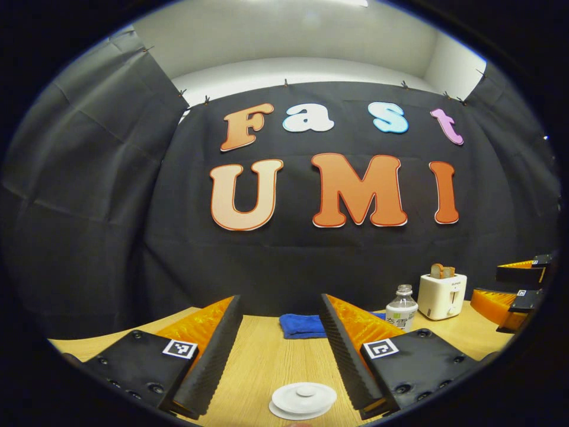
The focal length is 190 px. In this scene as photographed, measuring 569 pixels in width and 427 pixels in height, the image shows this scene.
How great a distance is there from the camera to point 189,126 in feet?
3.042

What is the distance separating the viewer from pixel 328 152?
0.725 m

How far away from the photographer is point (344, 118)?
75.6cm

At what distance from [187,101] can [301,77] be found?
0.857 m

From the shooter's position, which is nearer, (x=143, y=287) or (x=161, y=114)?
(x=143, y=287)

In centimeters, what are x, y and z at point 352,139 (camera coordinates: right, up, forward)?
(29.5, 36.2, 71.9)

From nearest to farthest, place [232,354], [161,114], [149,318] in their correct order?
[232,354], [149,318], [161,114]

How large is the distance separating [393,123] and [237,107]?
0.845m

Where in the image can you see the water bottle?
(402, 309)

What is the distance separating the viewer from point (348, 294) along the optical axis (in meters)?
0.622

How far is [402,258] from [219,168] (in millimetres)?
864

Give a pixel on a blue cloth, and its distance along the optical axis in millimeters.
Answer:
(301, 325), 494 millimeters

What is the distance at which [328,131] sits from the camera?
0.754m

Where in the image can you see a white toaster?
[442, 294]

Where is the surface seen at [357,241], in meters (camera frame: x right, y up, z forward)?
(0.263, -0.115, 0.644)

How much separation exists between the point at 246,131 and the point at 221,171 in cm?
27.5

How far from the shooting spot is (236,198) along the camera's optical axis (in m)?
0.755

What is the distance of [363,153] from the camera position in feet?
2.290

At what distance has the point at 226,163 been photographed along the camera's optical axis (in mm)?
821

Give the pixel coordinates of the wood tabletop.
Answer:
(261, 362)

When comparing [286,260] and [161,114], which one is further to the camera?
[161,114]
